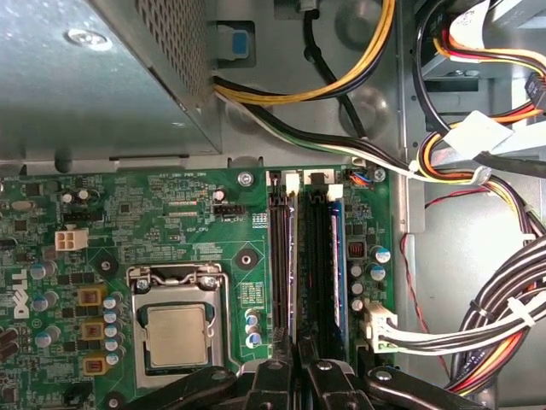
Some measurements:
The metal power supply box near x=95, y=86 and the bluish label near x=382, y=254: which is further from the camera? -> bluish label
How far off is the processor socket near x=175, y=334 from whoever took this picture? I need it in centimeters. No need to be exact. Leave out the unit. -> 18
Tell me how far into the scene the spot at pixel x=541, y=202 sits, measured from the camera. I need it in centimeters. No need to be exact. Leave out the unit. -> 21
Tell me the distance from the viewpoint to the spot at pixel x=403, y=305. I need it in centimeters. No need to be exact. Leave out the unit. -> 20
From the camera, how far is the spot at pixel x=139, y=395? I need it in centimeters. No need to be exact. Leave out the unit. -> 18
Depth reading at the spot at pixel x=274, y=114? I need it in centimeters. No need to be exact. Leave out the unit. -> 19
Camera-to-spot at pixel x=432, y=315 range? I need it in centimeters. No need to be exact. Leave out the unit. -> 21
